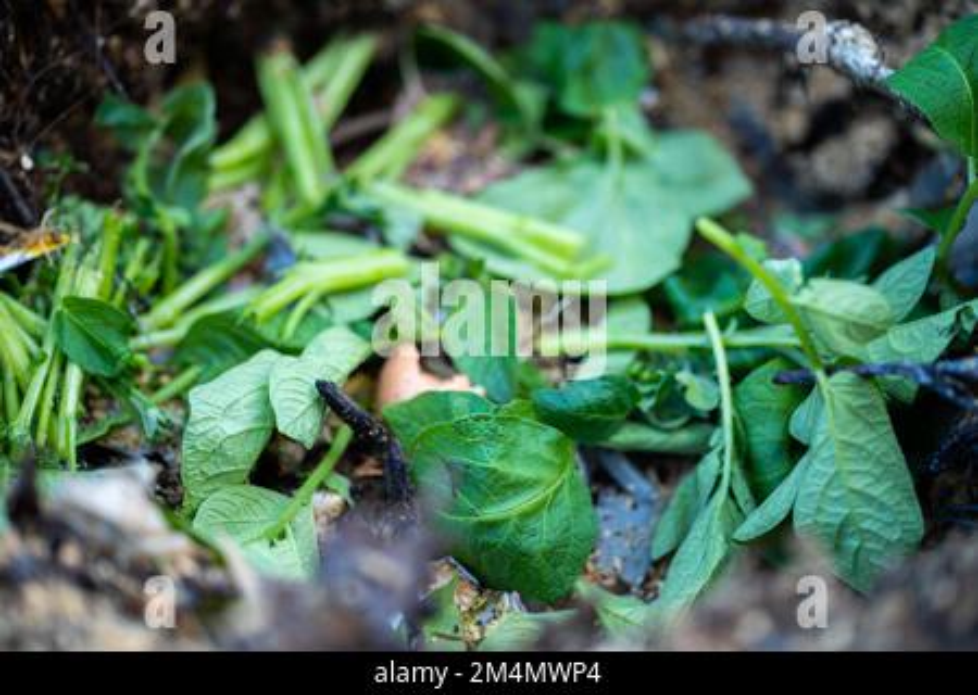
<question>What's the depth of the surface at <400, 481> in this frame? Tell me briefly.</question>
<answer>About 592 millimeters from the camera.</answer>
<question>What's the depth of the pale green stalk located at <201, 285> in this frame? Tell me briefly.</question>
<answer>About 684 millimeters from the camera.</answer>
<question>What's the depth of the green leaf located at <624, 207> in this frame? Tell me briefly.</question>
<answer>About 744 millimeters from the camera.</answer>
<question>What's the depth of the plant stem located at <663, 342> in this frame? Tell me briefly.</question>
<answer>About 651 millimeters from the camera.</answer>
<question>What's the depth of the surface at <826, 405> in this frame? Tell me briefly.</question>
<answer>About 581 millimeters from the camera.</answer>
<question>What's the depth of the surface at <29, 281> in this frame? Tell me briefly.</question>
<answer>About 642 millimeters from the camera.</answer>
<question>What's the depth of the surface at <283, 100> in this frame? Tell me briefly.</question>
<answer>Approximately 759 millimeters.</answer>
